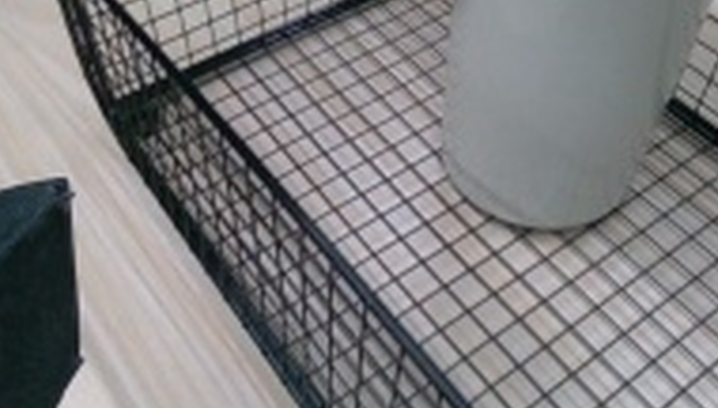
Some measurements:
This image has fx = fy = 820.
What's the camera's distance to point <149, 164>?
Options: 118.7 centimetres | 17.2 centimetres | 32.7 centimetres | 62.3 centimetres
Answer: 32.7 centimetres
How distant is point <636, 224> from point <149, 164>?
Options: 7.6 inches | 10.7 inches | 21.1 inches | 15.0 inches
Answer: 7.6 inches
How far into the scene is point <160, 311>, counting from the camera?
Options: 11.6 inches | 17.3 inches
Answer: 11.6 inches
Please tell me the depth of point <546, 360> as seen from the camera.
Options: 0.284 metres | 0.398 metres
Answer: 0.284 metres
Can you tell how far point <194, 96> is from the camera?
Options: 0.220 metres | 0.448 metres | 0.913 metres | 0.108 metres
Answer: 0.220 metres
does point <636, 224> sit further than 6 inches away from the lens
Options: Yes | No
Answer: Yes
